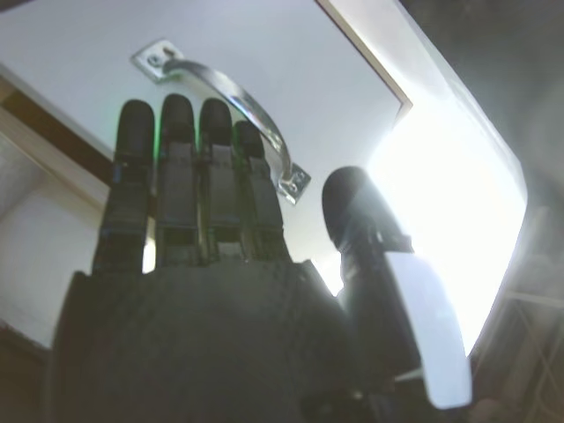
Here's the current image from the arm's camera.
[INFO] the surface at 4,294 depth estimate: 33.3 centimetres
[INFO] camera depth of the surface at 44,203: 34.5 centimetres
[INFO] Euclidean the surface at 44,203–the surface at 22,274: 9.4 centimetres
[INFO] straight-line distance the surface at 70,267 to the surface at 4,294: 8.6 centimetres
